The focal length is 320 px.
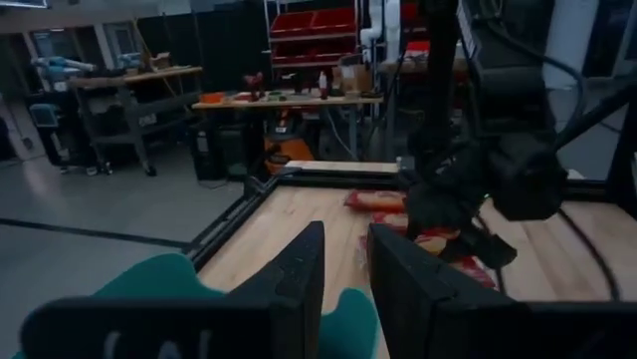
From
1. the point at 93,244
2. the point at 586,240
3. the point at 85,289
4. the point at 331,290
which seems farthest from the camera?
the point at 93,244

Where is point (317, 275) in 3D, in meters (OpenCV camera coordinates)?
(-0.001, 0.022, 0.077)

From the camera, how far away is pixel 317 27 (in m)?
3.45

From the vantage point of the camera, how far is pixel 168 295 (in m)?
0.36

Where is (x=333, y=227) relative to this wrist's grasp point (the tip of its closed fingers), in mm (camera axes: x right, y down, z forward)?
(15, 68, 511)

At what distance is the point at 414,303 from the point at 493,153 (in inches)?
12.47

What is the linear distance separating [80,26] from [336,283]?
5.16m

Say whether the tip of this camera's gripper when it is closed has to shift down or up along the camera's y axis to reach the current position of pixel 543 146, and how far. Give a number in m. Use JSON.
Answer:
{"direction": "up", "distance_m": 0.053}

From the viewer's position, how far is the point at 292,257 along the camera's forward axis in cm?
7.6

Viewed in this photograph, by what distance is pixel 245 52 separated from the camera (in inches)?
145.49

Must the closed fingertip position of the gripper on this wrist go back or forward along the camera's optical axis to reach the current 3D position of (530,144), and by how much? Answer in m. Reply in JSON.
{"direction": "forward", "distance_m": 0.196}

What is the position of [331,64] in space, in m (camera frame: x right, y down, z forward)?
(0.117, -1.236, 3.380)

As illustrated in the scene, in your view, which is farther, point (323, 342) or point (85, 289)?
point (85, 289)

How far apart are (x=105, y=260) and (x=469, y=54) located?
2372mm

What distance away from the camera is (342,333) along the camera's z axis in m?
0.30

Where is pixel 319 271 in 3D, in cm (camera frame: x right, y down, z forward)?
(0.0, 2.3, 8.4)

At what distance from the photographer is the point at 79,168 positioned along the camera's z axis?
11.519 ft

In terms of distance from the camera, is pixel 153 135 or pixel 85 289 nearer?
pixel 85 289

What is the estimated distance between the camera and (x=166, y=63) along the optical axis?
367.9cm

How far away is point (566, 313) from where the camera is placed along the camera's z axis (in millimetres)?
35

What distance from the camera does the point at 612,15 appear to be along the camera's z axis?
12.513 feet

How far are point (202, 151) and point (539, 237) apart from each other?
2.87 m

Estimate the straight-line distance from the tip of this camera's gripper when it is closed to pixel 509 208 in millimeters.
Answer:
267

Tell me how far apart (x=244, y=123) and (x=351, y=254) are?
2562 millimetres

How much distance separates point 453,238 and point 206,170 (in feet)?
9.61

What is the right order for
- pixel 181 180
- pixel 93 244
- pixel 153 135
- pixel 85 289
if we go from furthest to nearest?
pixel 153 135 > pixel 181 180 > pixel 93 244 > pixel 85 289

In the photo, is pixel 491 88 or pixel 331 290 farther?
pixel 331 290
